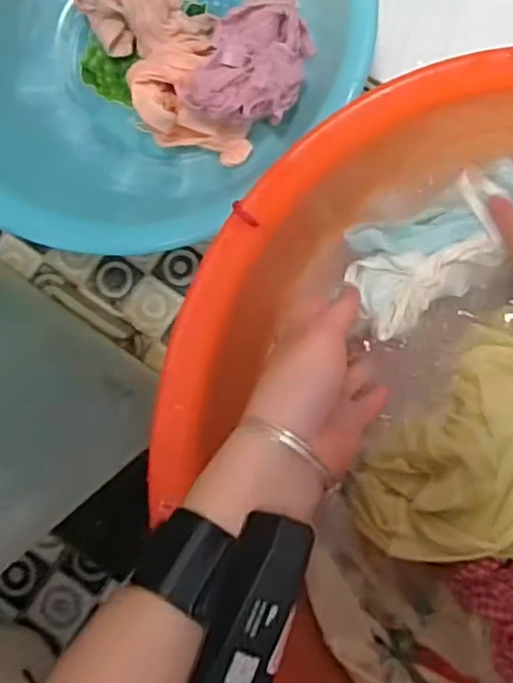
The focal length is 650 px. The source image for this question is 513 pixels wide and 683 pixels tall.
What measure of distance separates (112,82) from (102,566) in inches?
14.16

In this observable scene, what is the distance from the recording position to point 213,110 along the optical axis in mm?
442

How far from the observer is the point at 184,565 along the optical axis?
1.142ft

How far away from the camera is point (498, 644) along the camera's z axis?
490 mm

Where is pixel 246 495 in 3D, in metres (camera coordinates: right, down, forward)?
(0.000, 0.069, 0.360)

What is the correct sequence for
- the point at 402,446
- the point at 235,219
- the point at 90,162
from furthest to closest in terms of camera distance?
the point at 90,162 > the point at 402,446 > the point at 235,219

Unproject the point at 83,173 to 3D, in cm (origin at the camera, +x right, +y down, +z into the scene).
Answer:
(-13.0, -13.4, 51.8)

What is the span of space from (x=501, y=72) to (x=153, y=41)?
0.912 ft

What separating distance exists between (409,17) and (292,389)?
32.6 centimetres

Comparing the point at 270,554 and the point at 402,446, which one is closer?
the point at 270,554

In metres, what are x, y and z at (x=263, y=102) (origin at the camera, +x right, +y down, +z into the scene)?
(0.004, -0.170, 0.439)

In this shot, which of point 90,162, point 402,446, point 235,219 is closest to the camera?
point 235,219

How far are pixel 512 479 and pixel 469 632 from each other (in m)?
0.128

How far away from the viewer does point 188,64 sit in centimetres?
45.6

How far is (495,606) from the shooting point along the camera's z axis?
0.475 m

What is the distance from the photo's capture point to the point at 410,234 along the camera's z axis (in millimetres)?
463

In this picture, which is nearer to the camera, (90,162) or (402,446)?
(402,446)

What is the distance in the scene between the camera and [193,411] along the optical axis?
402 mm

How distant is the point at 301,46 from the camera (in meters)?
0.461

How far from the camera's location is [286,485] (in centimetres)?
36.3

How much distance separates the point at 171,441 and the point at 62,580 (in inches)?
8.20

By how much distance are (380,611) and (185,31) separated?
44.0 cm
